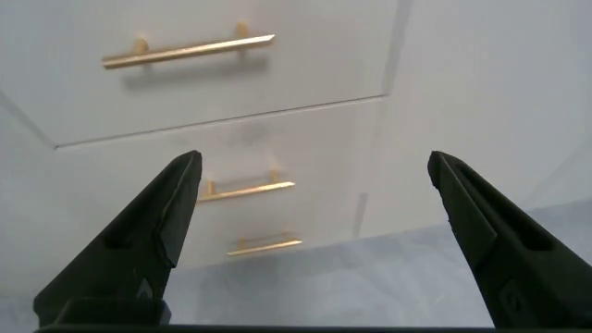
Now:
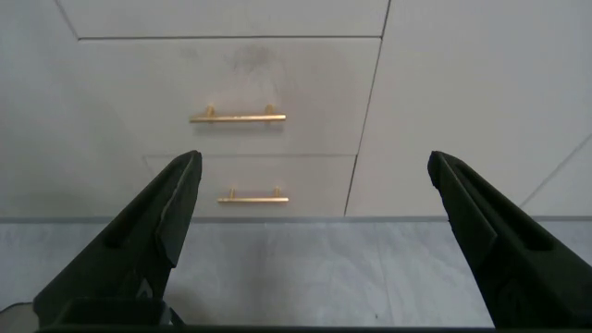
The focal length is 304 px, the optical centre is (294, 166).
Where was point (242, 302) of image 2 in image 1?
out of view
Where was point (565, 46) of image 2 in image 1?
[552, 85]
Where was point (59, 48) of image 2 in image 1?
[55, 169]
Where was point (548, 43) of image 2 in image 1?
[536, 85]
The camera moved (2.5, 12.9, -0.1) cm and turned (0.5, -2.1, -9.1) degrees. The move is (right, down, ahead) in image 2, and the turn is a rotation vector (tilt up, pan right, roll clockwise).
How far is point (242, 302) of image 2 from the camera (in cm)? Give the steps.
Match in image 1: out of view, so can't triangulate
Depth by eye ≈ 72.5 cm
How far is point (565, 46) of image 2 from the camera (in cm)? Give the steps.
Match in image 1: (552, 85)
Lens distortion: small
Corrected for the turn = (552, 85) rotated by (-0.5, 2.1, 9.1) degrees = (581, 129)
Shift in y = 129 − 46 = 83 px
Pixels from centre = 129 − 166 = -37 px
Depth = (focal length × move down − pixels from centre × move ahead) / shift = (304 × 12.9 − (-37) × (-0.1)) / 83 = (3921.6 − 3.7) / 83 = 3917.9 / 83 = 47.2 cm
